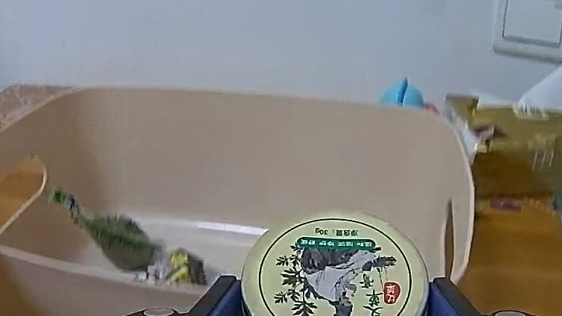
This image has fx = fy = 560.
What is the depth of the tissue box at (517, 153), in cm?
52.2
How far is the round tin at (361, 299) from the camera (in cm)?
13.8
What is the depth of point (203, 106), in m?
0.399
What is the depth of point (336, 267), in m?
0.138
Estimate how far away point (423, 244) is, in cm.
38.6
